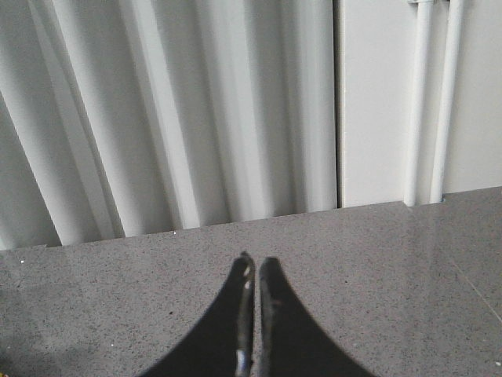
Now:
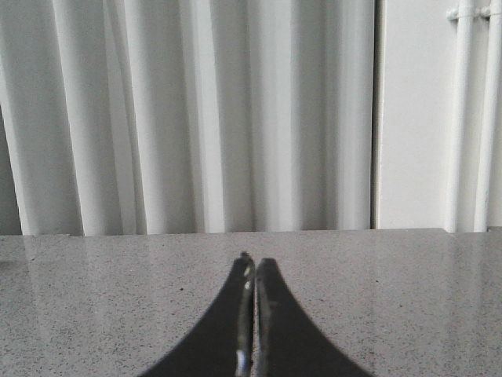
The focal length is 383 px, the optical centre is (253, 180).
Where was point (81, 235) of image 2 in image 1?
[58, 244]
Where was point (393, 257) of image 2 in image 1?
[359, 247]
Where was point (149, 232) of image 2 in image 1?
[127, 235]
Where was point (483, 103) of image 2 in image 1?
[441, 86]
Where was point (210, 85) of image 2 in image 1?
[166, 88]
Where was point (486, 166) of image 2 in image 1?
[443, 146]
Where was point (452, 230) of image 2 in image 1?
[412, 203]
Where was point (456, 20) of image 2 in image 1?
[416, 3]
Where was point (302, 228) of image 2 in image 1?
[274, 214]
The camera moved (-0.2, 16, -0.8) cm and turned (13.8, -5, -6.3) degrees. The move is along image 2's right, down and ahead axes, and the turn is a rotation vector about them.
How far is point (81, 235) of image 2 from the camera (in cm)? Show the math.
Match in image 1: (58, 244)
Lens distortion: small
Without the rotation = (58, 244) rotated by (-13.8, 5, 6.3) degrees = (77, 318)
Shift in y = 318 - 235 = 83 px
Pixels from centre = 318 - 180 = 138 px
Depth = (focal length × move down - pixels from centre × move ahead) / shift = (383 × 16 - 138 × (-0.8)) / 83 = (6128 - (-110.4)) / 83 = 6238.4 / 83 = 75.2 cm
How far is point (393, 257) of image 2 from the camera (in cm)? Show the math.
Match in image 1: (359, 247)
Lens distortion: small
Without the rotation = (359, 247) rotated by (-13.8, 5, 6.3) degrees = (392, 367)
Shift in y = 367 - 257 = 110 px
Pixels from centre = 367 - 180 = 187 px
Depth = (focal length × move down - pixels from centre × move ahead) / shift = (383 × 16 - 187 × (-0.8)) / 110 = (6128 - (-149.6)) / 110 = 6277.6 / 110 = 57.1 cm
